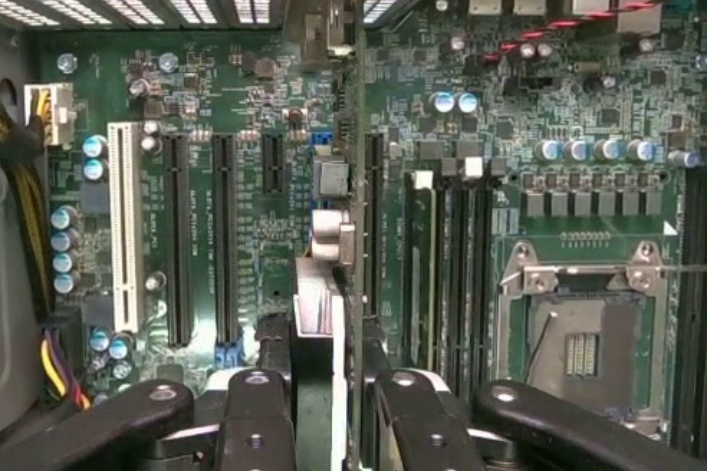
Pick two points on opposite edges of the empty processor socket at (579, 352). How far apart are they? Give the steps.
Physical span: about 4.5 cm
Edges: (535, 350), (634, 356)
Span in pixels = sqrt((634 - 535)^2 + (356 - 350)^2) = 99 px
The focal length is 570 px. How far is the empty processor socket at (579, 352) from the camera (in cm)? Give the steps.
Distance = focal length * physical span / span in pixels = 570 * 4.5 / 99 = 25.9 cm
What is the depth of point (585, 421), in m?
0.093
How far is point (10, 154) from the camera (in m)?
0.176
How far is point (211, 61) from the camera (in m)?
0.235
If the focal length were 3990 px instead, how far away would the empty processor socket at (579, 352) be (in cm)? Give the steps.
Distance = focal length * physical span / span in pixels = 3990 * 4.5 / 99 = 181.4 cm
